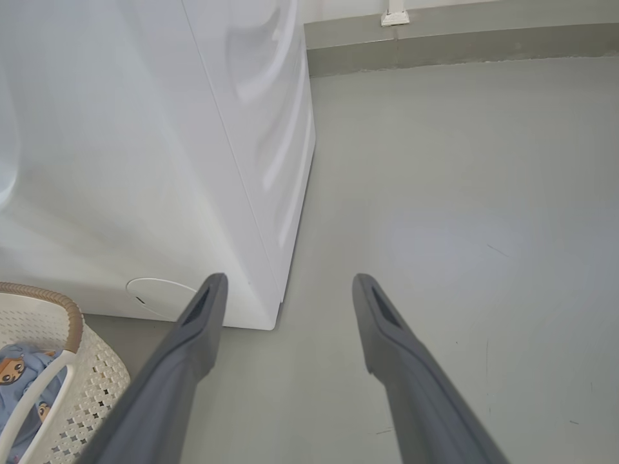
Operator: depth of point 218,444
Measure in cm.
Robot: 32 cm
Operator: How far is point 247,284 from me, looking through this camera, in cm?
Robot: 29 cm
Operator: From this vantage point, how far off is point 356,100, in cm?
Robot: 71 cm
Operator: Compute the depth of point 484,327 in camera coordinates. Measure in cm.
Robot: 36 cm
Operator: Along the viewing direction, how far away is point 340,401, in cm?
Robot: 33 cm
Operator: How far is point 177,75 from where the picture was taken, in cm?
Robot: 16 cm
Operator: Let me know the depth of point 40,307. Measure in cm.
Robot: 32 cm
